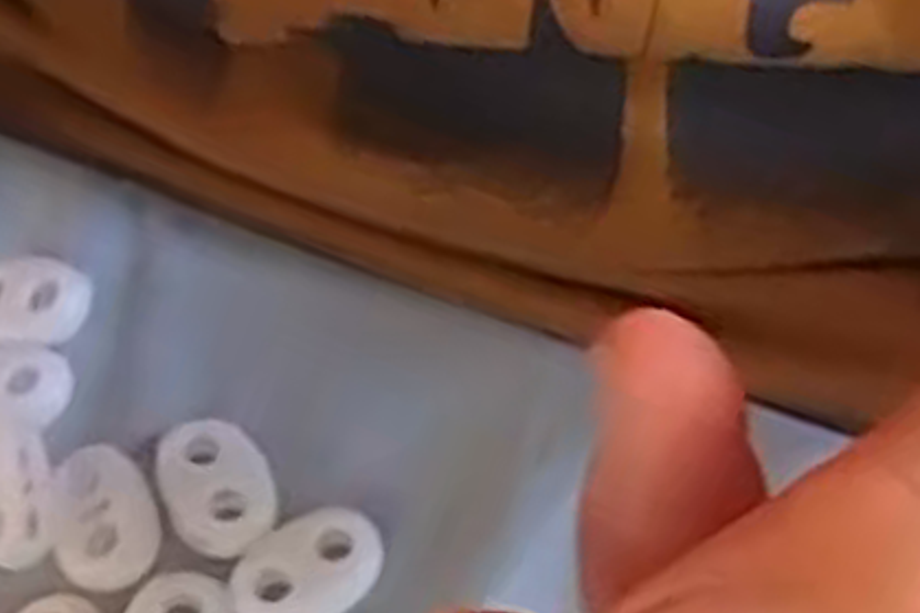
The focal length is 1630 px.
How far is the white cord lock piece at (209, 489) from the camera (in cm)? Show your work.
Edge pixels: (217, 418), (217, 560)
Physical span ≈ 2.0 cm
Span in the image = 560 - 418 = 142 px
Distance from the camera = focal length · physical span / span in the image = 1630 · 2.0 / 142 = 23.0 cm
